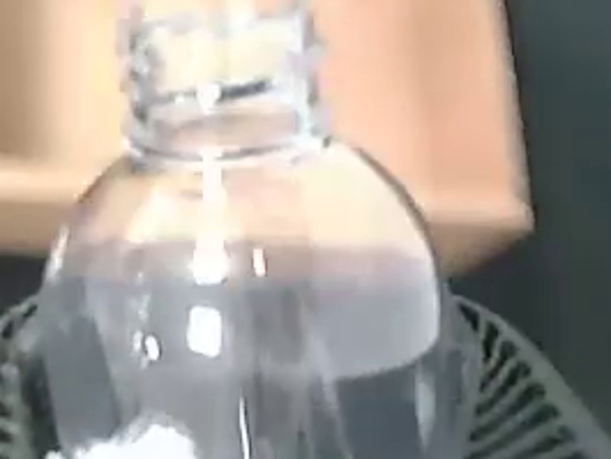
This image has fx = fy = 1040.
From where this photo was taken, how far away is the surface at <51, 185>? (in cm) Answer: 24.5 centimeters
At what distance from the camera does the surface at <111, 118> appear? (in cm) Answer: 30.1 centimeters
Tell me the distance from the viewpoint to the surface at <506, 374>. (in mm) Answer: 113 millimeters
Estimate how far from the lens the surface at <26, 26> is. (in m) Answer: 0.299 meters
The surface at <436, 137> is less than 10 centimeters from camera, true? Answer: no
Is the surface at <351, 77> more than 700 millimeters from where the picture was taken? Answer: no
